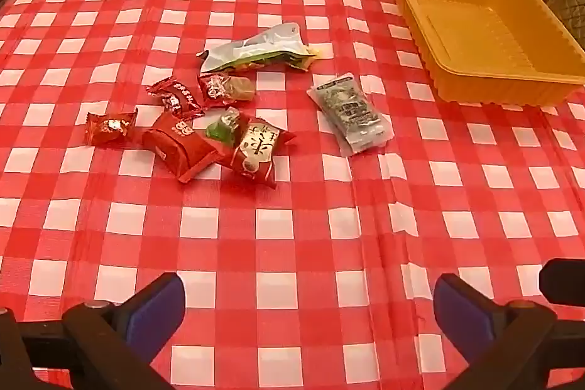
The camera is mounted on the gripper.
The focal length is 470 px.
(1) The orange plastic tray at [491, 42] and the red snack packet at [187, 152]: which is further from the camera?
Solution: the orange plastic tray
